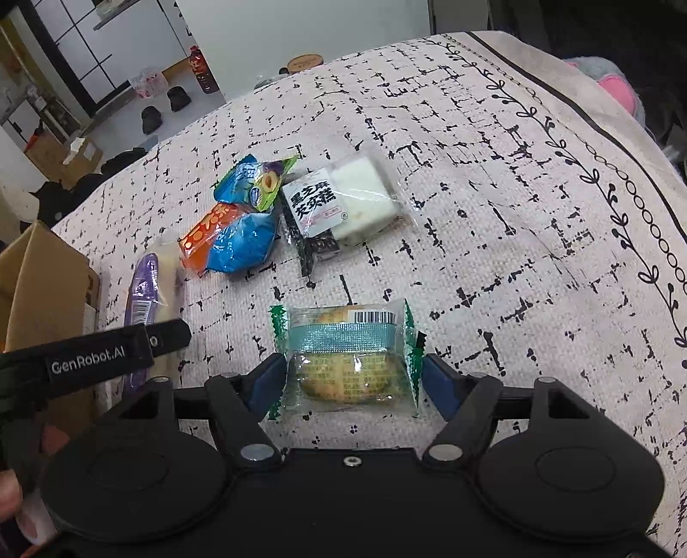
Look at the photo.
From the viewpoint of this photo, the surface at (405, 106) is 24.1 cm away.
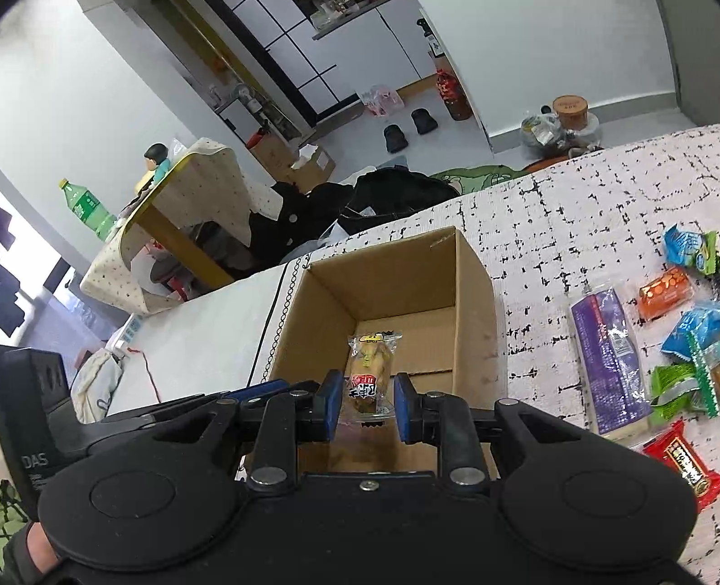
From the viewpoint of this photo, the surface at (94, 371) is 76.0 cm away.
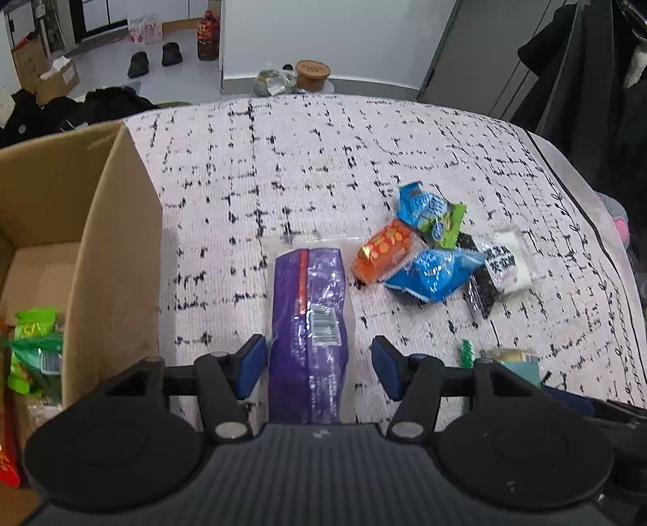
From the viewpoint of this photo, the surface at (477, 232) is 23.4 cm away.
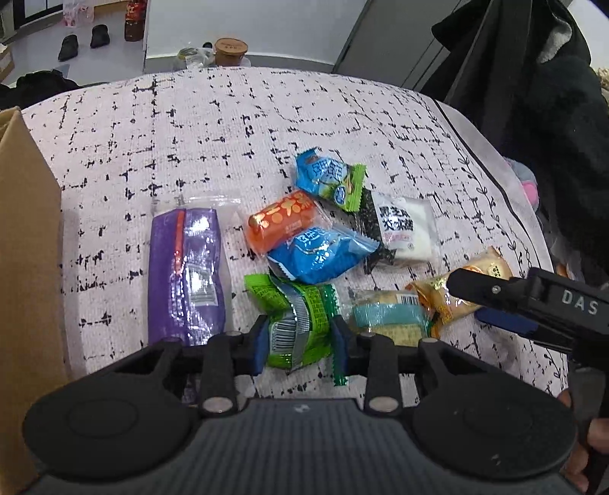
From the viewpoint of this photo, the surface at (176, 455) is 4.1 cm away.
